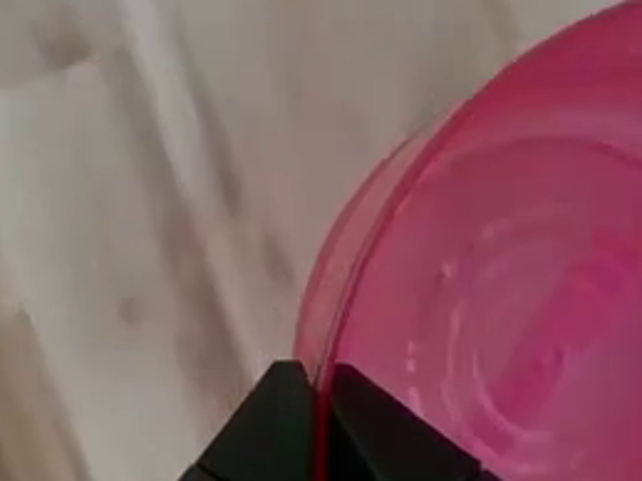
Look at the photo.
Give me the range from the camera to pixel x=586, y=231. (in millimetres) Reply in plain English. -> The camera is 144 millimetres from pixel x=586, y=231.
Guess how far pixel x=33, y=246 is from the lens. (in millimetres) Reply in plain English. -> Roughly 177 millimetres from the viewpoint.
Along the viewing direction, how far away is pixel x=85, y=236? (in millimetres) Reply in plain English. -> 181 millimetres or so.
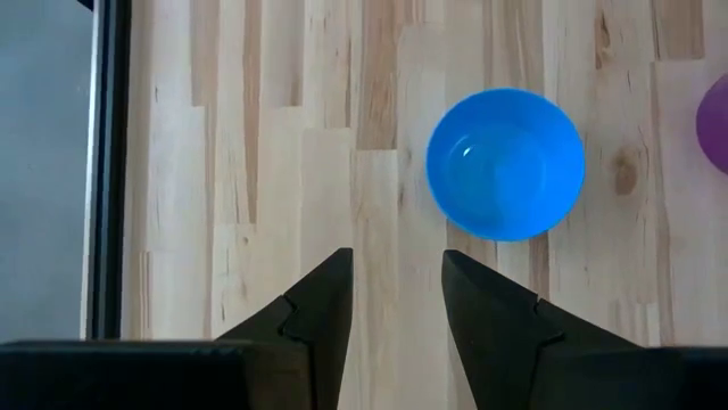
Give me the range from the camera to pixel x=181, y=74. (in millimetres) Reply in plain English. -> The camera is 370 millimetres from pixel x=181, y=74.
Guess how far pixel x=261, y=190 is from the lens. (in millimetres) Reply in plain English. -> Roughly 353 millimetres from the viewpoint.
Along the viewing direction, how far away is pixel x=23, y=205? (in millimetres) Reply in plain English. -> 417 millimetres or so.
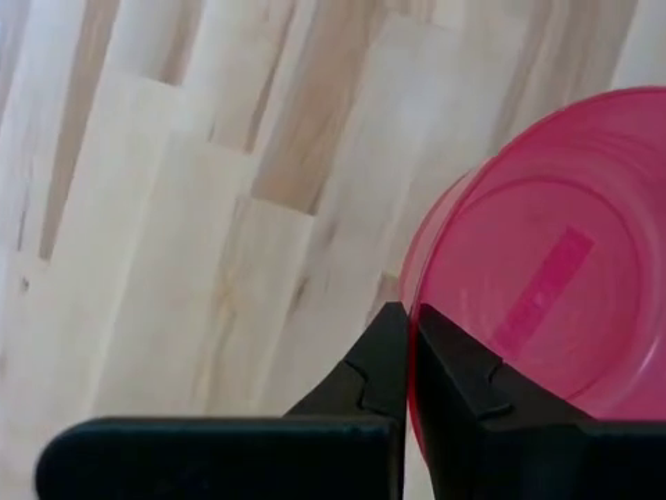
Give me the range from the camera to pixel x=58, y=88. (in millimetres) Reply in plain English. -> The camera is 254 millimetres from pixel x=58, y=88.
Guess how far pixel x=428, y=202 is from the lens. (in millimetres) Reply in plain English. -> Roughly 244 millimetres from the viewpoint.
Along the viewing direction, how far away is pixel x=25, y=325? (in millimetres) Reply in plain English. -> 264 millimetres or so.
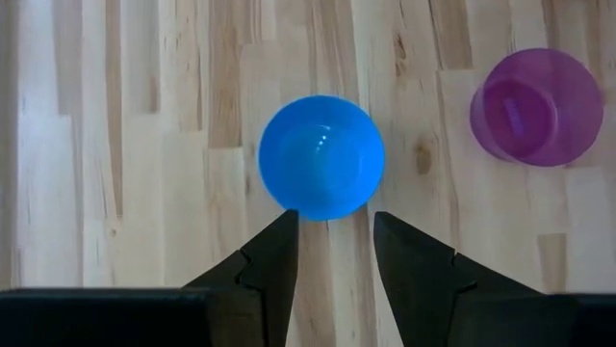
Give me the range from the camera to pixel x=539, y=131. (in millimetres) Reply in plain English. -> The camera is 343 millimetres from pixel x=539, y=131.
Guess how far pixel x=180, y=260 is from the lens. (in millimetres) Reply in plain English. -> Roughly 333 millimetres from the viewpoint.
Along the viewing direction, how far away is pixel x=203, y=150? (in millimetres) Reply in plain English. -> 343 millimetres or so.
